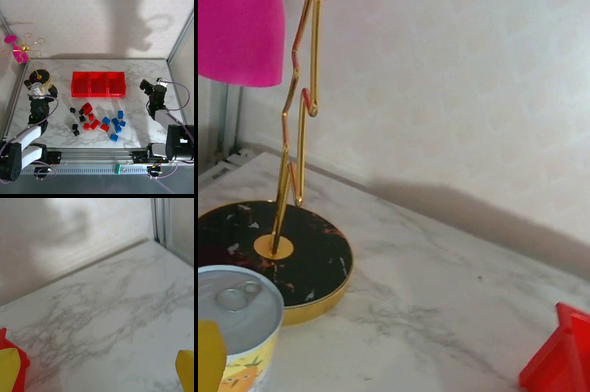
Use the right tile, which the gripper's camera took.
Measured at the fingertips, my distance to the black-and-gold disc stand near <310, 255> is 11.1 in.
